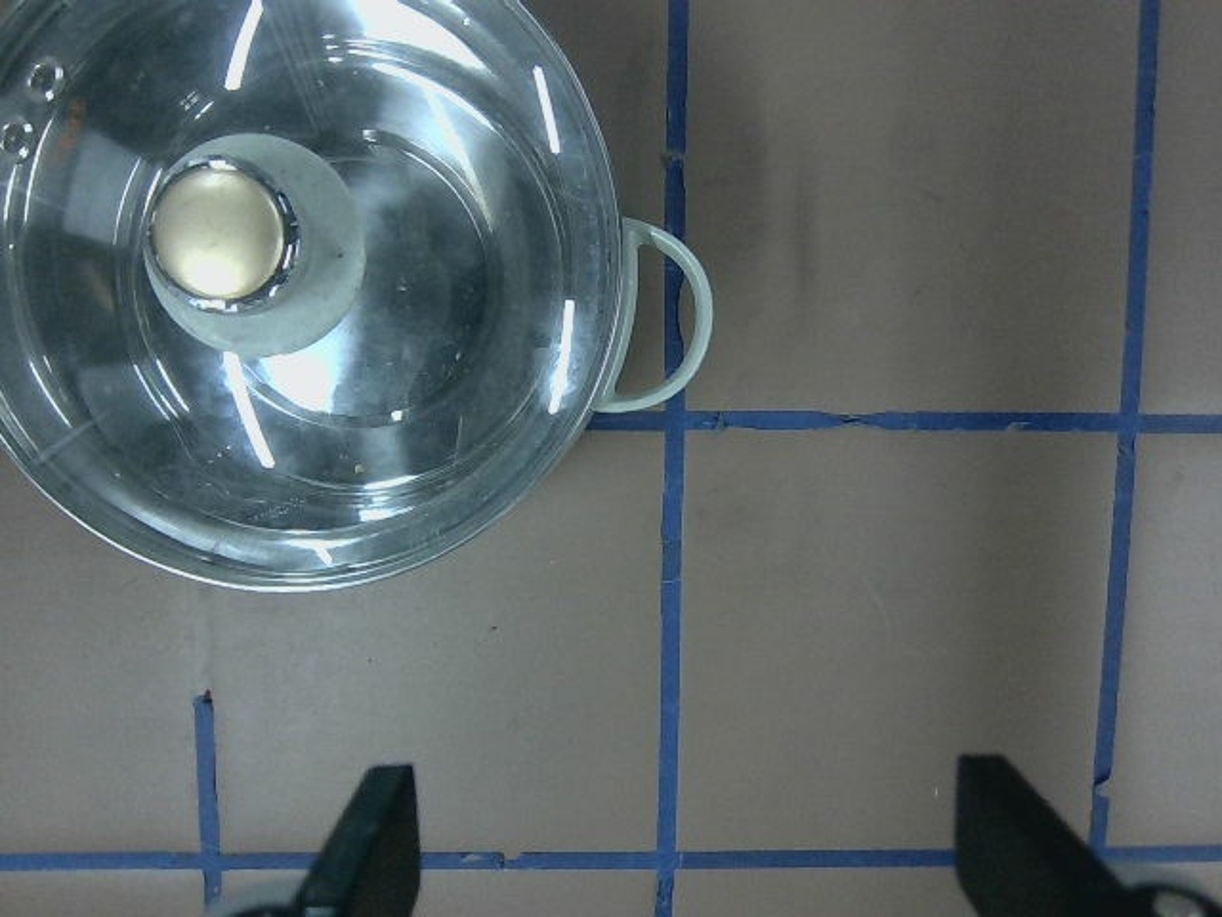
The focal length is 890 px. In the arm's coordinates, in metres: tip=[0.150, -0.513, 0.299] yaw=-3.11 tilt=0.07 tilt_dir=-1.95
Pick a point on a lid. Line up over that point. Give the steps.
Lid: pixel (312, 230)
Where the gripper would land: (628, 551)
Gap right in the picture ≈ -0.099 m
Gap up in the picture ≈ 0.124 m
Picture right, in the arm's axes = (cos(yaw), sin(yaw)) = (cos(-3.11), sin(-3.11)) = (-1.000, -0.032)
Picture up, in the arm's axes = (-sin(yaw), cos(yaw)) = (0.032, -1.000)
Move = gap right · picture right + gap up · picture up = -0.099 · (-1.000, -0.032) + 0.124 · (0.032, -1.000) = (0.103, -0.121) m
Target = tip + move = (0.150, -0.513) + (0.103, -0.121) = (0.253, -0.634) m
Distance to move = √(0.103² + (-0.121)²) = 0.159 m
Lined up to begin with (within 0.02 m)? 0.159 ≥ 0.02, so no
